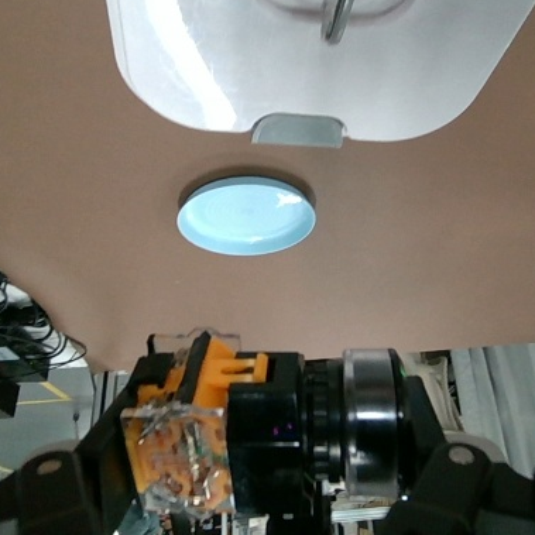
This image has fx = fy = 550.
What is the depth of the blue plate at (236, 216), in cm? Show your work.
True span: about 18.3 cm
Edge pixels: (178, 215), (315, 215)
Apparent span = 315 - 178 = 137 px
Depth = focal length * true span / apparent span = 550 * 18.3 / 137 = 73.5 cm
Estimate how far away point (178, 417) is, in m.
0.12
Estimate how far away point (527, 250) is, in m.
0.93
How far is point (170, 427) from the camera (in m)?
0.12
